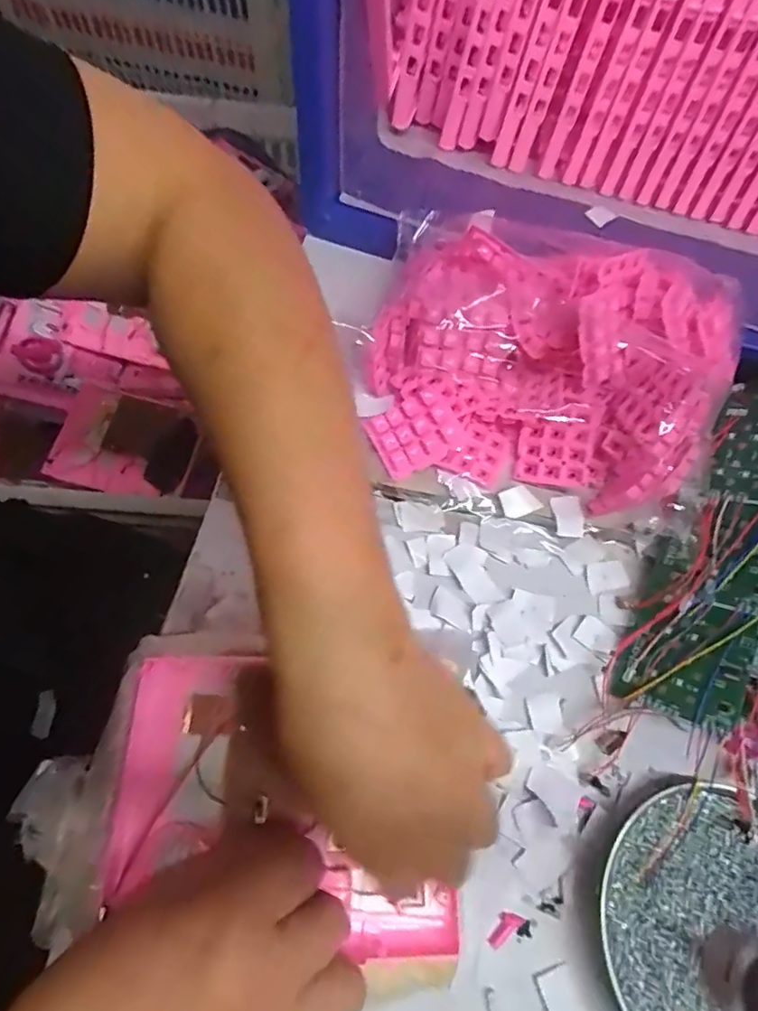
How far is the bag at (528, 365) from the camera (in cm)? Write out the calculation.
Endpoints: (372, 330), (721, 404)
True span ≈ 25.0 cm
Span in the image = √((721 - 372)² + (404 - 330)²) = 357 px
Focal length ≈ 560 px
Depth = focal length × true span / span in the image = 560 × 25.0 / 357 = 39.2 cm
